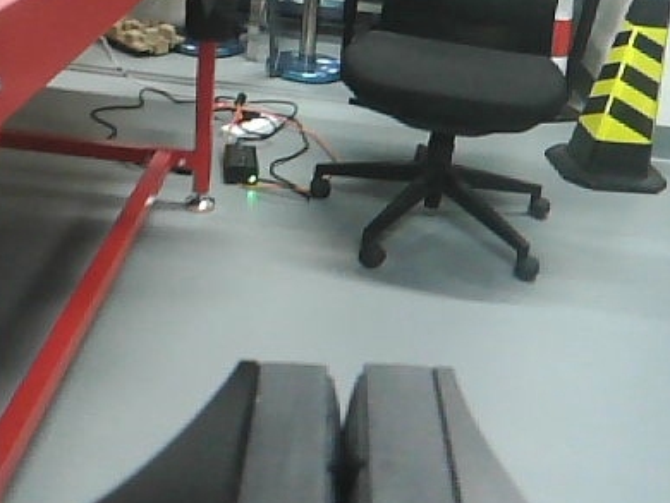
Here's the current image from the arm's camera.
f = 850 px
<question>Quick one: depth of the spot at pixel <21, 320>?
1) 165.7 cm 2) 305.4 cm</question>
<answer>1) 165.7 cm</answer>
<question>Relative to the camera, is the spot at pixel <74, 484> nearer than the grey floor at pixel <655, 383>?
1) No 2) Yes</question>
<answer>2) Yes</answer>
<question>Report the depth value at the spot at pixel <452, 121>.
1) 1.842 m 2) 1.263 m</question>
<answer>1) 1.842 m</answer>
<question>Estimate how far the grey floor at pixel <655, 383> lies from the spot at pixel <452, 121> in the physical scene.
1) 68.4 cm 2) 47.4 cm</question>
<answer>1) 68.4 cm</answer>
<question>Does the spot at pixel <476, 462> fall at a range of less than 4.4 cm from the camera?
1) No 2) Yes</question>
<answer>1) No</answer>
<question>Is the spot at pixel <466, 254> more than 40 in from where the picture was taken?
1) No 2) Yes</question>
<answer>2) Yes</answer>
